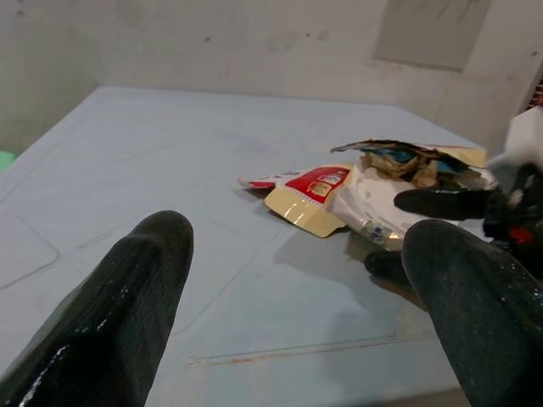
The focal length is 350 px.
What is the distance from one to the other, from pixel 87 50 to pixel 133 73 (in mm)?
118

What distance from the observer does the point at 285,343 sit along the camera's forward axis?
0.203 meters

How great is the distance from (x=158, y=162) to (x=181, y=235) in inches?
13.45

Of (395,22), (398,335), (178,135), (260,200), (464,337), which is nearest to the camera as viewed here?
(464,337)

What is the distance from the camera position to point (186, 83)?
85.4cm

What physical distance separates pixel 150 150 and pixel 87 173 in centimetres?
9.4

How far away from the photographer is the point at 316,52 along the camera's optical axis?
0.861m

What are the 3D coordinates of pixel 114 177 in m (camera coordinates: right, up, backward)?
(-0.170, 0.027, -0.360)

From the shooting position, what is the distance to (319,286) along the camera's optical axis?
25.2cm

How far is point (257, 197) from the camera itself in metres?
0.360

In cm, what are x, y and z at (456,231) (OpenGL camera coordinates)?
(4.6, -0.7, -8.7)

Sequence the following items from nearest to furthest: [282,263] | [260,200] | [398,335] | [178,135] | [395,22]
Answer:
[398,335]
[282,263]
[260,200]
[178,135]
[395,22]

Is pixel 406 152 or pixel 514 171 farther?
pixel 406 152

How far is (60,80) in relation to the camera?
0.839 m

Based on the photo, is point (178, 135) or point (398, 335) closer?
point (398, 335)

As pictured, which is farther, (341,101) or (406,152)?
(341,101)

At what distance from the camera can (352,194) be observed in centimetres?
29.8

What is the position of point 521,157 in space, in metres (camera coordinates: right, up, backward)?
(0.125, 0.023, -0.175)

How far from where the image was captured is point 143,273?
0.067 meters

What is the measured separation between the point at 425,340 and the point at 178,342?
0.510 feet

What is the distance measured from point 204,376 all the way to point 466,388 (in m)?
0.138

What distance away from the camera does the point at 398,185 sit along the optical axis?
14.24 inches

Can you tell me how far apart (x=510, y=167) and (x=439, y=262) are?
131mm
